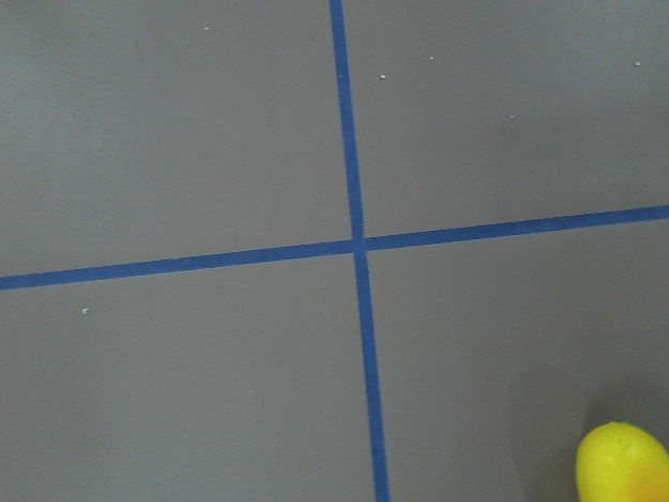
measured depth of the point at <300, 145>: 14.7 in
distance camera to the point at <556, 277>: 14.0 in
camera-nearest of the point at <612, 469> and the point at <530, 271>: the point at <612, 469>
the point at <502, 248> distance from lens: 14.2 in
